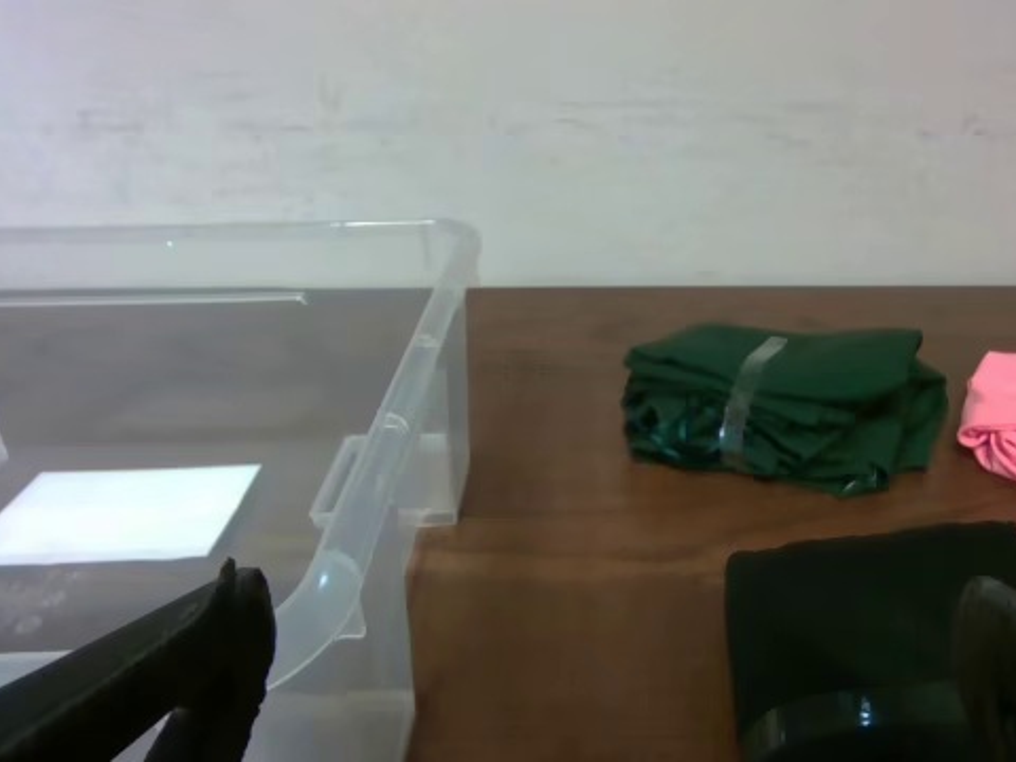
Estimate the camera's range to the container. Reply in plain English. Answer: The image puts the container at a depth of 37.2 centimeters.
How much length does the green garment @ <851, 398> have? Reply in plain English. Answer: The actual length of the green garment @ <851, 398> is close to 19.2 centimeters.
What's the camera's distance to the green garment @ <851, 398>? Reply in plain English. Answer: The green garment @ <851, 398> has a depth from the camera of 36.7 centimeters.
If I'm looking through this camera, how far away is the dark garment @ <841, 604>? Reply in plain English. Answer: The distance from the camera to the dark garment @ <841, 604> is 25.4 centimeters.
